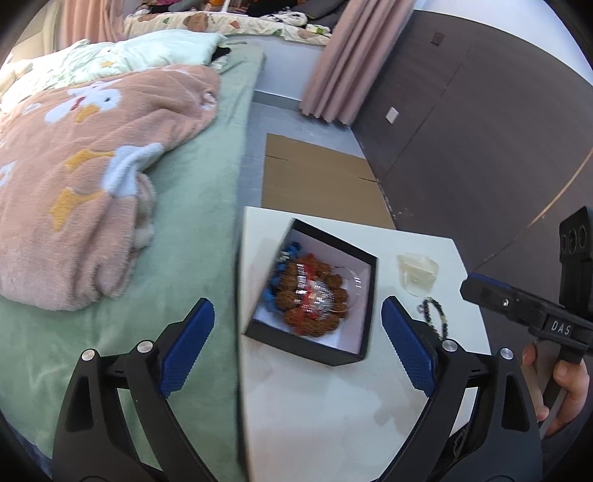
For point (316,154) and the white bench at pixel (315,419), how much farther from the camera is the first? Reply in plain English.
The camera's distance to point (316,154) is greater than its distance to the white bench at pixel (315,419) by 1098 millimeters.
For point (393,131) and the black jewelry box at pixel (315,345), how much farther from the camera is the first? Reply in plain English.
The camera's distance to point (393,131) is greater than its distance to the black jewelry box at pixel (315,345) by 1003 millimeters.
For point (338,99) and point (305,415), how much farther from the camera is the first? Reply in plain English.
The camera's distance to point (338,99) is greater than its distance to point (305,415) by 1194 millimeters.
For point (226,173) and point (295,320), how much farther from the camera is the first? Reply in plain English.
The camera's distance to point (226,173) is greater than its distance to point (295,320) by 131 millimeters.
